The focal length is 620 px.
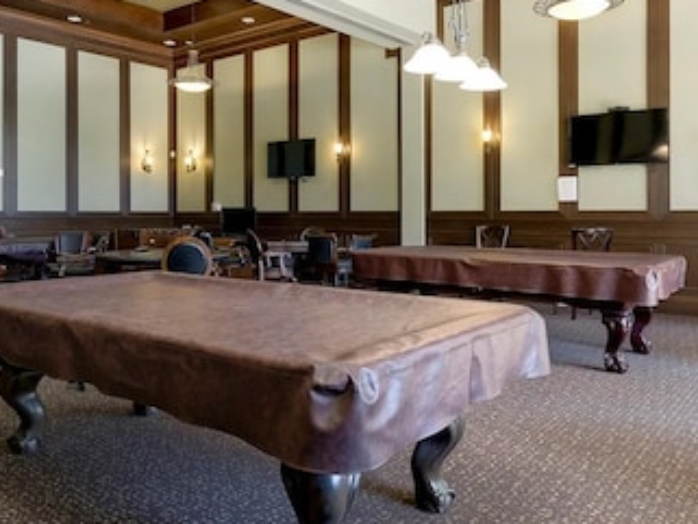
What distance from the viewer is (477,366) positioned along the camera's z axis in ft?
6.44

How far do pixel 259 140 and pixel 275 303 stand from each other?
835 centimetres

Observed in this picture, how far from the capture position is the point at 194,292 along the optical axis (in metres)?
2.88

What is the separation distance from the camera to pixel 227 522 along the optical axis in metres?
2.24

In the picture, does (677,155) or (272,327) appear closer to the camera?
(272,327)

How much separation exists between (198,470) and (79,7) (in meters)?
8.70

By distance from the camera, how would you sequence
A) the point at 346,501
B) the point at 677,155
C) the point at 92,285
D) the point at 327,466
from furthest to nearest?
the point at 677,155, the point at 92,285, the point at 346,501, the point at 327,466

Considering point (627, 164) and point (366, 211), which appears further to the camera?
point (366, 211)

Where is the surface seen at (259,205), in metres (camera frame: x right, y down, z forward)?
(-1.58, -0.99, 10.62)

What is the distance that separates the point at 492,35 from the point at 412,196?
7.56ft

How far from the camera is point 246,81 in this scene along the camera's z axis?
10.6m

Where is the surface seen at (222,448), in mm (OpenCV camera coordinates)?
(-607, 884, 2932)

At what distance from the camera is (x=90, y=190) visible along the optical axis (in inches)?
398

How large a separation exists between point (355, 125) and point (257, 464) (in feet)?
24.0

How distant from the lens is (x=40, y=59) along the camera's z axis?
368 inches

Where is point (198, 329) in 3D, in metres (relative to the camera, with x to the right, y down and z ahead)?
(-0.49, 0.22, 1.97)

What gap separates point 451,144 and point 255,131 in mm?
3754

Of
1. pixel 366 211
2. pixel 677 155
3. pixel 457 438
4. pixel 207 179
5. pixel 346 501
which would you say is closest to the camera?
pixel 346 501

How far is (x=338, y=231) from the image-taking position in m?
9.70

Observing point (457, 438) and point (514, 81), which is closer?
point (457, 438)

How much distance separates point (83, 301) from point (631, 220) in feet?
20.9

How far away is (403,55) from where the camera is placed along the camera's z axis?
8.58m

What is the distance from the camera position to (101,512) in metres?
2.31
